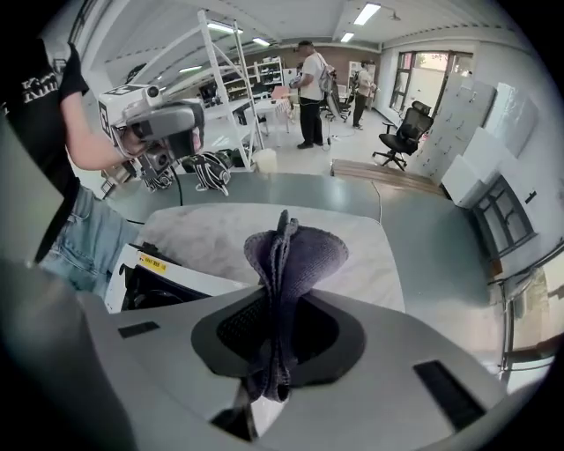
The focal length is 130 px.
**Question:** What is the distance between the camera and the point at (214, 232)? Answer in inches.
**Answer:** About 10.3 inches from the camera.

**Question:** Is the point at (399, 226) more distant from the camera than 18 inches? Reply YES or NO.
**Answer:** YES

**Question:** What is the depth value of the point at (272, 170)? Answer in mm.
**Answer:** The camera is 1697 millimeters from the point at (272, 170).

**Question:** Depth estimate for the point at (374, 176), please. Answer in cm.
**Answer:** The point at (374, 176) sits about 148.0 centimeters away.

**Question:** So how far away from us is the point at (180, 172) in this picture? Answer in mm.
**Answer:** 1966 millimeters from the camera.

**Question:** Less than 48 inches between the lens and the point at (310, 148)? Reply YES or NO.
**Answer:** NO

